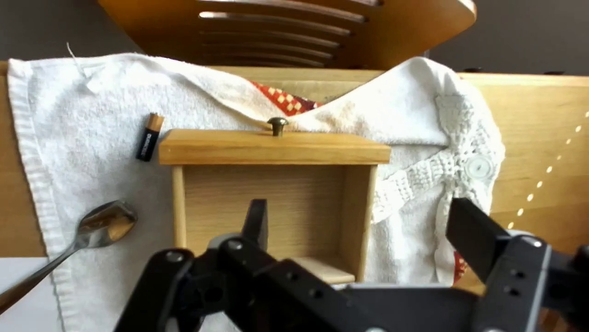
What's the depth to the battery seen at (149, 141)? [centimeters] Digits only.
33.6
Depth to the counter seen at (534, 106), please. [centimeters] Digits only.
48.7
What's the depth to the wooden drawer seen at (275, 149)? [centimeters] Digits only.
30.1
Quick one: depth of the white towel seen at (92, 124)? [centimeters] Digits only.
32.8
